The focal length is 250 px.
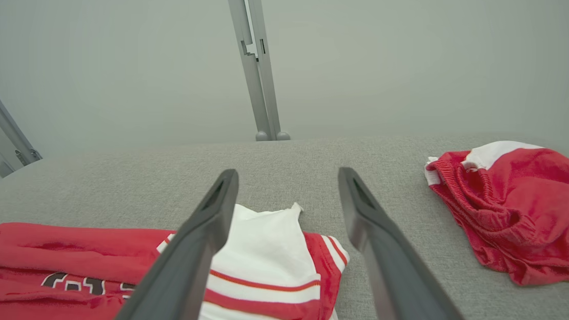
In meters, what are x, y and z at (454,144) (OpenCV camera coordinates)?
(0.260, -0.024, 0.387)

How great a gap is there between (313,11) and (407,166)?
436mm

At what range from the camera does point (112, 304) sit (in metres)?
0.219

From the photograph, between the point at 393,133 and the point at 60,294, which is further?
the point at 393,133

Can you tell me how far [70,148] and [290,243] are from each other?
1146 millimetres

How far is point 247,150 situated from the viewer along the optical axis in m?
0.441

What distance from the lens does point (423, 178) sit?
1.036 feet

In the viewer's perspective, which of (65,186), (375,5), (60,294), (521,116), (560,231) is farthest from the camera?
(521,116)

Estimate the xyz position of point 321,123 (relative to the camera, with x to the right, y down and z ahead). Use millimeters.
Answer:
(108, -106, 734)

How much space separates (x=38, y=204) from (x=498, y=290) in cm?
58.3

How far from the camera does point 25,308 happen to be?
0.223 m

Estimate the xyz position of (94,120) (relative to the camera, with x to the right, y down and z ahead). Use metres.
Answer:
(-0.683, -0.140, 0.872)

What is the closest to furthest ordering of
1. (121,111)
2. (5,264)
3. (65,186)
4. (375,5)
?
(5,264), (65,186), (375,5), (121,111)

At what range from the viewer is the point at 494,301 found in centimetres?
19.1

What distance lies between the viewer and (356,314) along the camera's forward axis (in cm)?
19.6

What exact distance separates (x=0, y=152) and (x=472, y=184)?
4.736 feet

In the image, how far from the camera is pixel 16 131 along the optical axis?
0.939 meters

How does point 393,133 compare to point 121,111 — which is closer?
point 393,133

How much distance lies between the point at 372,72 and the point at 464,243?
1.635ft

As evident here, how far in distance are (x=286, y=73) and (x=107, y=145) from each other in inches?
29.24

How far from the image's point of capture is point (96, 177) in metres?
0.423

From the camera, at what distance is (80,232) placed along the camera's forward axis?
0.286 meters

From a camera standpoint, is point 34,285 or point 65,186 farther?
point 65,186
